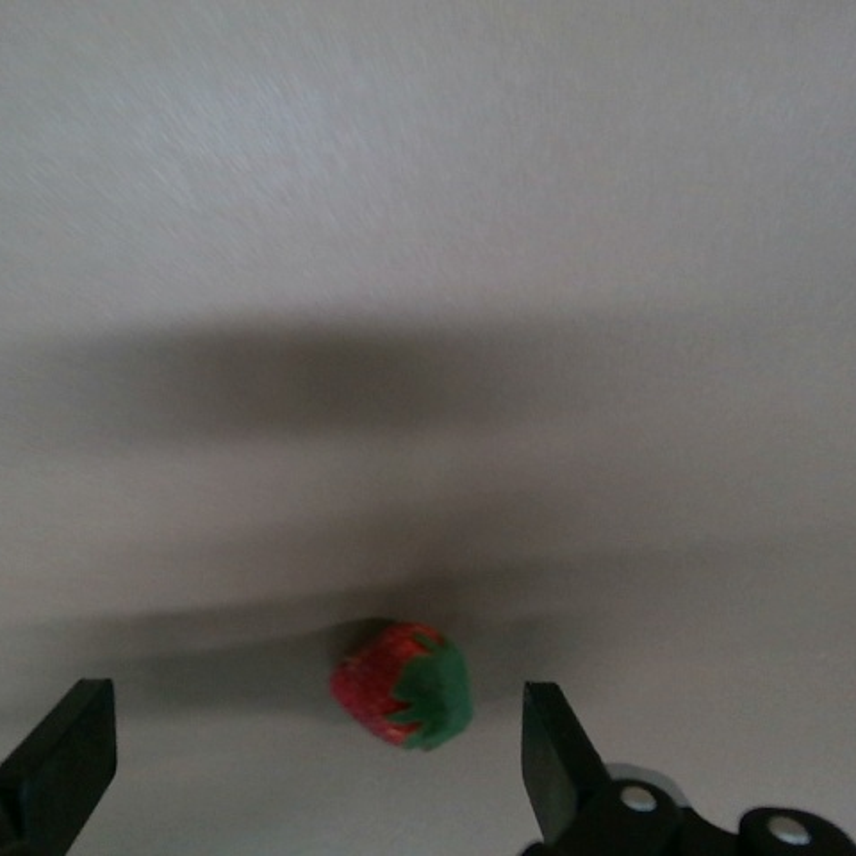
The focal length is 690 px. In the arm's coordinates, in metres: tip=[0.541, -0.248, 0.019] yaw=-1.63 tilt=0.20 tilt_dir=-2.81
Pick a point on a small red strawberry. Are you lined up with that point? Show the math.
Small red strawberry: at (403, 685)
Where the gripper would land: (318, 643)
Offset right in the picture ≈ 0.020 m
Offset up in the picture ≈ 0.000 m
Picture right, in the arm's axes = (cos(yaw), sin(yaw)) = (cos(-1.63), sin(-1.63)) = (-0.059, -0.998)
Picture up, in the arm's axes = (-sin(yaw), cos(yaw)) = (0.998, -0.059)
Move = offset right × picture right + offset up × picture up = 0.020 × (-0.059, -0.998) + 0.000 × (0.998, -0.059) = (-0.001, -0.020) m
Goal = tip + move = (0.541, -0.248) + (-0.001, -0.020) = (0.540, -0.268) m
Distance to move = √((-0.001)² + (-0.020)²) = 0.02002 m
Lined up (within 0.02 m)? 0.02002 ≥ 0.02, so no
